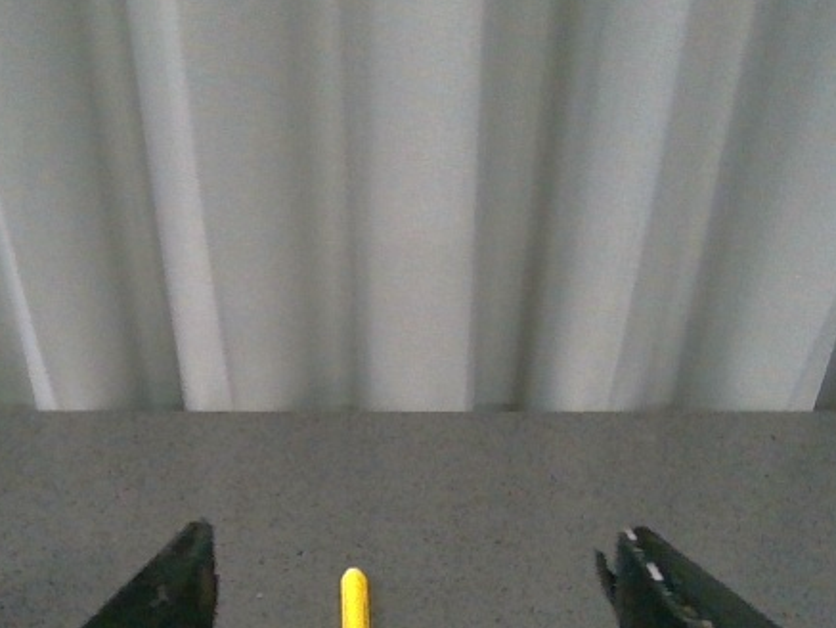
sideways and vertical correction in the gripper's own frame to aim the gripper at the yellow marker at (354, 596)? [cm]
Left: 0.1 centimetres / down: 26.1 centimetres.
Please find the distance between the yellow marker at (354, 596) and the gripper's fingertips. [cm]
~35.6 centimetres.
